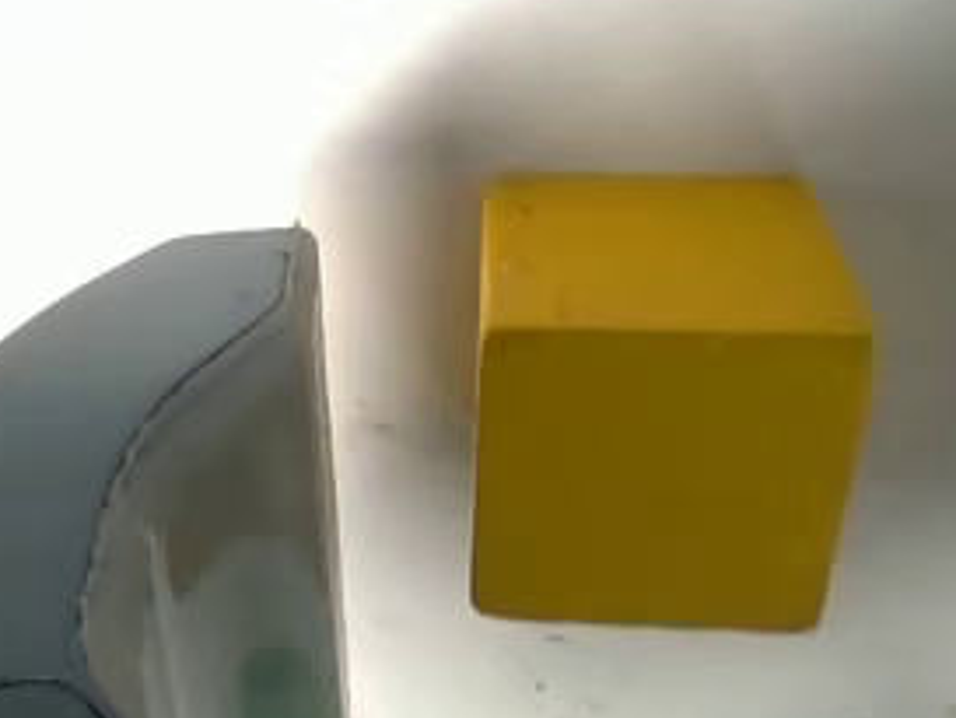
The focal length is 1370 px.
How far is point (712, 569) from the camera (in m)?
0.147
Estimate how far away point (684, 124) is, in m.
0.169
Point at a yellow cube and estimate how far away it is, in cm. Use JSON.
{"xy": [674, 387], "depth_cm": 13.8}
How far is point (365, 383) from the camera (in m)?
0.195
